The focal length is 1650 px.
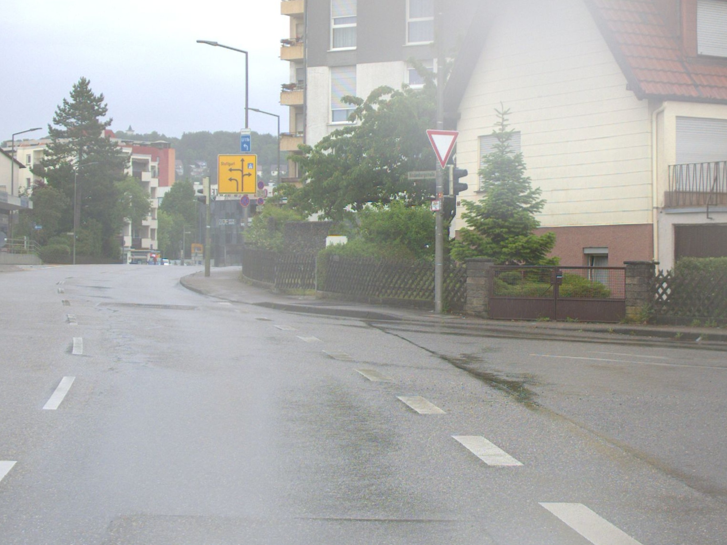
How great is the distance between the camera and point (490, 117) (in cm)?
3832

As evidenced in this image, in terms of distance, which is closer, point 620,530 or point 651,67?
point 620,530

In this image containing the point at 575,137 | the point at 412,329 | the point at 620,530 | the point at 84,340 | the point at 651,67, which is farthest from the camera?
the point at 575,137

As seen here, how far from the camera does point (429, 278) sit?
3266 centimetres

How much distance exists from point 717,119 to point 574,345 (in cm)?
1125

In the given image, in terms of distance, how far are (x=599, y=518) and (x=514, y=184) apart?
23297 mm

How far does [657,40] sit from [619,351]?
12.7 m

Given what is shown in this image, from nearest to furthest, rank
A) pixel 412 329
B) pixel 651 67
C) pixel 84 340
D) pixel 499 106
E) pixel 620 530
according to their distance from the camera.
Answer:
pixel 620 530
pixel 84 340
pixel 412 329
pixel 651 67
pixel 499 106

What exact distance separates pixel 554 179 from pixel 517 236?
13.8ft

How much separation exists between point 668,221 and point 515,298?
4.02 m

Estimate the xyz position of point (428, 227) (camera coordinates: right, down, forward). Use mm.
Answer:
(1437, -989, 36288)

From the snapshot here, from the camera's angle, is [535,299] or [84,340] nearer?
[84,340]

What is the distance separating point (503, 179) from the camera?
32.6 metres

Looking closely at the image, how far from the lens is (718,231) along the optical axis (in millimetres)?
31709

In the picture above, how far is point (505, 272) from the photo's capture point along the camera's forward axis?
102 ft

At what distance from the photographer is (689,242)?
32415mm

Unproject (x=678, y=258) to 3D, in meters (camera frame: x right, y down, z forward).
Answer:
(6.22, -0.28, 32.65)

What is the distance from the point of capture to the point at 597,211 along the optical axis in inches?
1364

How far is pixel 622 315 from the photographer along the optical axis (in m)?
29.4

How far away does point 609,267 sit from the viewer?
29.5 m

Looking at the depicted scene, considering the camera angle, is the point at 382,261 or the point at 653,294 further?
the point at 382,261

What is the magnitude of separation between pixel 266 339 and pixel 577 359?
4795 millimetres

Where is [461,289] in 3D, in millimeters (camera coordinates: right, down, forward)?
(1910, 325, 32008)
